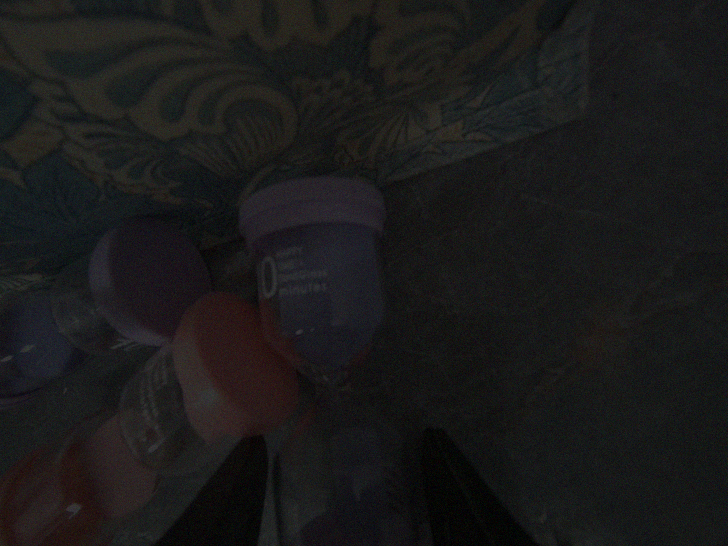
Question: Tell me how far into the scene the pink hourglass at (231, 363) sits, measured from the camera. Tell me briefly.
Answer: Looks like 0.081 m.

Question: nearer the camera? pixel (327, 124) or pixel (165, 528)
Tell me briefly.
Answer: Pixel (327, 124), by the look of it.

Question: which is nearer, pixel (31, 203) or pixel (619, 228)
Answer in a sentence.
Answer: Pixel (31, 203) sits closer.

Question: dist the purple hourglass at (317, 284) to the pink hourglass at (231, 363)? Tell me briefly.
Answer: 0.033 m or so.

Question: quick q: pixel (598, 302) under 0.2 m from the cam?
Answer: Yep.

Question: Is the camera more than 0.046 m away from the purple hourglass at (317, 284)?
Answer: Yep.

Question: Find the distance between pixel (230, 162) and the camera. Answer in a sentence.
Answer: I'd estimate 0.080 m.

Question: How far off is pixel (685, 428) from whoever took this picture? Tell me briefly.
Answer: Maybe 0.085 m.

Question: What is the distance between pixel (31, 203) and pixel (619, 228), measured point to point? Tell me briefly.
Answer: About 0.161 m.

